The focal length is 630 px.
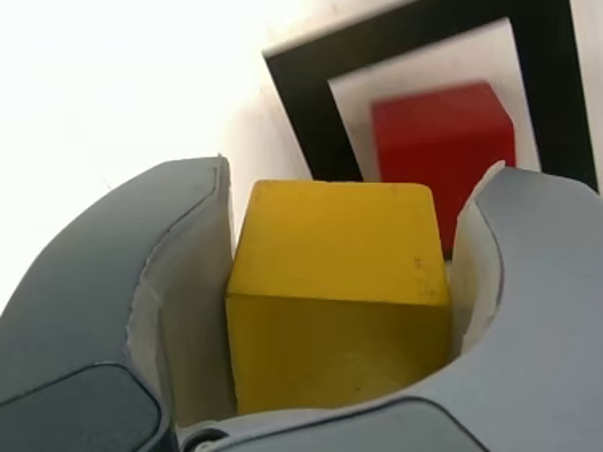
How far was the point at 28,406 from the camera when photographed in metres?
0.07

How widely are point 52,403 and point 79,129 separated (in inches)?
7.26

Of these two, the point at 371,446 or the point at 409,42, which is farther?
the point at 409,42

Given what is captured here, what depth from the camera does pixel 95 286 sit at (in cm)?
8.5

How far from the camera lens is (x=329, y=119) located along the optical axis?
0.757 ft

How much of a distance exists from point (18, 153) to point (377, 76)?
142 millimetres

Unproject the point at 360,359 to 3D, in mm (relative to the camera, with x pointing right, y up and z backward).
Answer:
(10, -24, -114)

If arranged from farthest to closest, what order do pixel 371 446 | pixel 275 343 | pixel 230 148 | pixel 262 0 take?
pixel 230 148 → pixel 262 0 → pixel 275 343 → pixel 371 446

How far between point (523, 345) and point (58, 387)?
53mm

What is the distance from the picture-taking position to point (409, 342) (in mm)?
111

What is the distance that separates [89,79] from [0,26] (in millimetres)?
36

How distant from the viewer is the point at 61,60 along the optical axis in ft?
0.72

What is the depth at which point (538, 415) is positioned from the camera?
6.3cm

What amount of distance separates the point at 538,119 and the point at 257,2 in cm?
10.6

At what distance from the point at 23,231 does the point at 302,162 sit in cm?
12.5

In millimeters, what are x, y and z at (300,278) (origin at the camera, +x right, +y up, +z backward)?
(0, -9, -113)

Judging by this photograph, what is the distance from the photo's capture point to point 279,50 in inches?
8.53

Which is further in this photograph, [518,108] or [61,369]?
[518,108]

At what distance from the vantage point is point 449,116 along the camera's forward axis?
203 millimetres

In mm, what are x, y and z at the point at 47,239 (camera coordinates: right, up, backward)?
(-111, -6, -262)

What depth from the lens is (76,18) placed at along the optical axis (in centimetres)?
21.1

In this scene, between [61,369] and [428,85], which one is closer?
[61,369]

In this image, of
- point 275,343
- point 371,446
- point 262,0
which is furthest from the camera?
point 262,0
